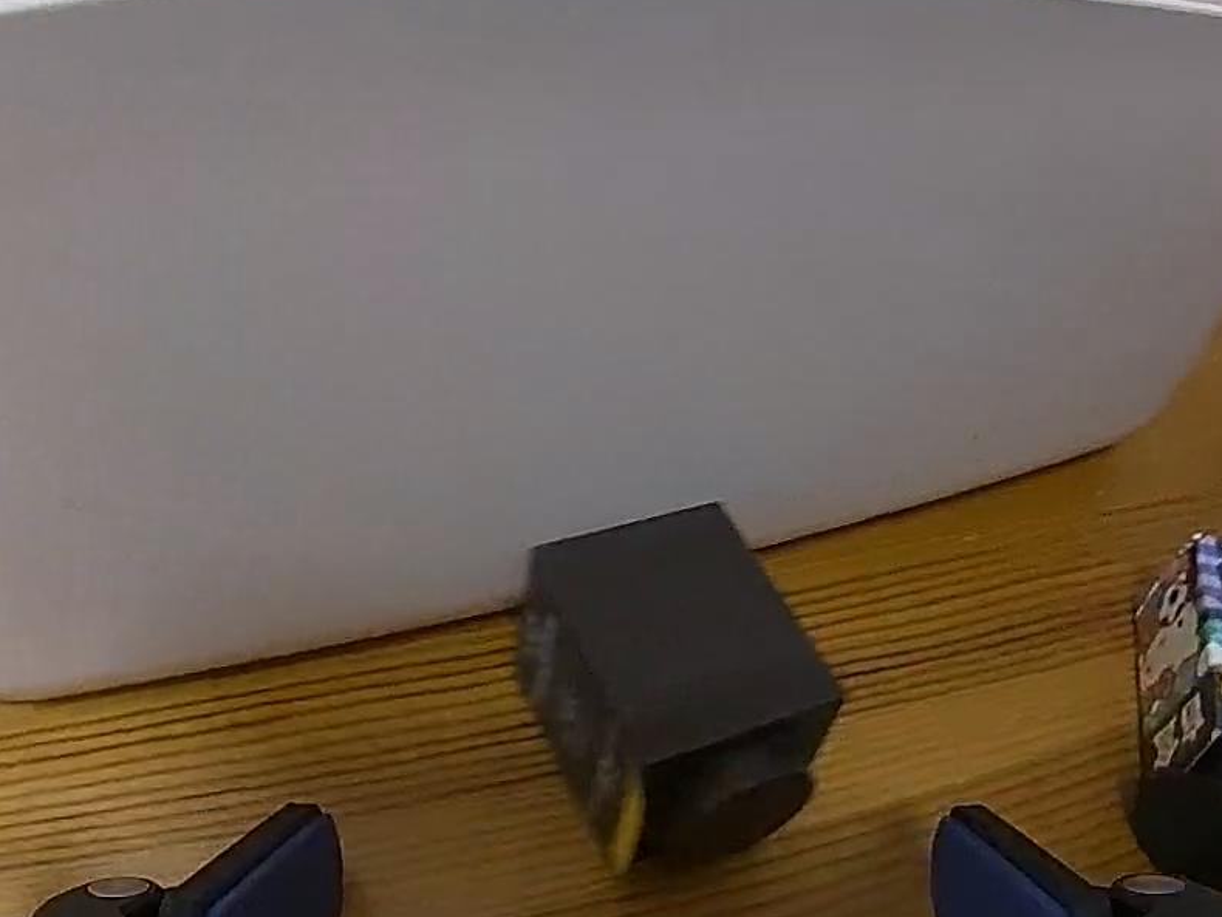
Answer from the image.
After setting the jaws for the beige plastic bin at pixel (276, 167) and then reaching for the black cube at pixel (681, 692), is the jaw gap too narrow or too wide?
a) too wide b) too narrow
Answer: a)
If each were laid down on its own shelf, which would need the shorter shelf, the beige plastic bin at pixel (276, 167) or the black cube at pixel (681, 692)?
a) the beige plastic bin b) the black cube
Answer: b)
